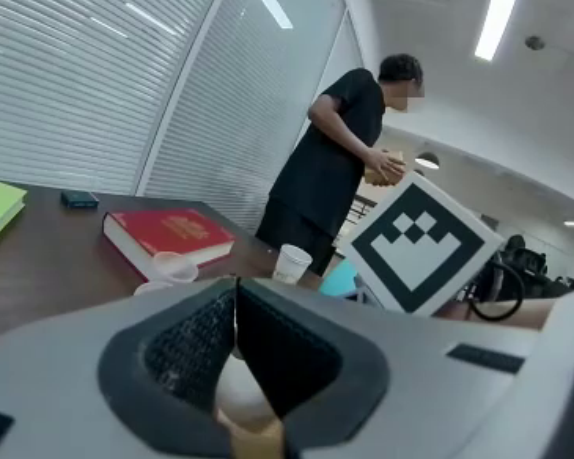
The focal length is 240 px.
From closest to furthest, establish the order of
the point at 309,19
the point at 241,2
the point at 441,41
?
the point at 241,2 → the point at 309,19 → the point at 441,41

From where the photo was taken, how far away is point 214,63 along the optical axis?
0.729 meters

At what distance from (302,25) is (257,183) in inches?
39.34

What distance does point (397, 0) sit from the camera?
1.742 metres

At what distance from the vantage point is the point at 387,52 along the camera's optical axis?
2.721 m

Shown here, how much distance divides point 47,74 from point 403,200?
741 mm

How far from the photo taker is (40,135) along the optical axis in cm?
36.9

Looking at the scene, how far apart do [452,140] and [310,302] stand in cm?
409.7

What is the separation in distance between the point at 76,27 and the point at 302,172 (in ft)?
2.889

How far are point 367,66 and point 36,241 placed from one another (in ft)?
10.126

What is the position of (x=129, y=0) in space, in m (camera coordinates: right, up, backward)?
(-0.412, 0.611, -0.355)

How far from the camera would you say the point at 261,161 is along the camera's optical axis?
1365 millimetres

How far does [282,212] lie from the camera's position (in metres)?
0.936

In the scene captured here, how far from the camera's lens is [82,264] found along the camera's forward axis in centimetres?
30.0

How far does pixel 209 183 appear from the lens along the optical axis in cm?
106.8

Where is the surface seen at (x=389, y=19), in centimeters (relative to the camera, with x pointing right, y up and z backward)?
(136.5, 233.8, -207.6)

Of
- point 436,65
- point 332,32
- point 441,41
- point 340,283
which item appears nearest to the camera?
point 340,283

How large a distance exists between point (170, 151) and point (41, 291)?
702 mm

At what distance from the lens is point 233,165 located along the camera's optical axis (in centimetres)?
115.4

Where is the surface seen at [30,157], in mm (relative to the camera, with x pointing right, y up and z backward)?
(-651, 142, -373)

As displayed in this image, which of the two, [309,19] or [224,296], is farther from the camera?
[309,19]

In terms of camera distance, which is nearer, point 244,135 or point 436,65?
point 244,135
